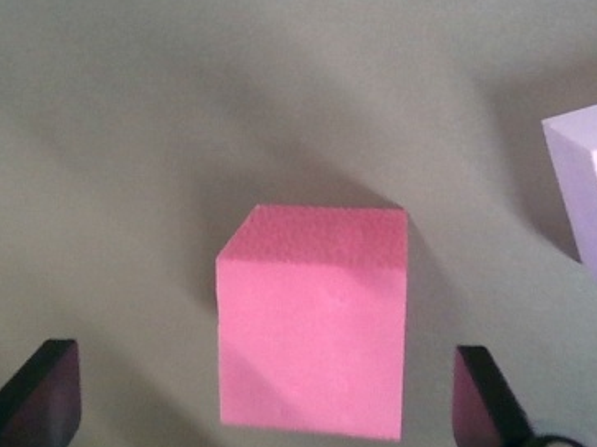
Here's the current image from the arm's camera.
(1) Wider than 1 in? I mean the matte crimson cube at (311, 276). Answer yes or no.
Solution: yes
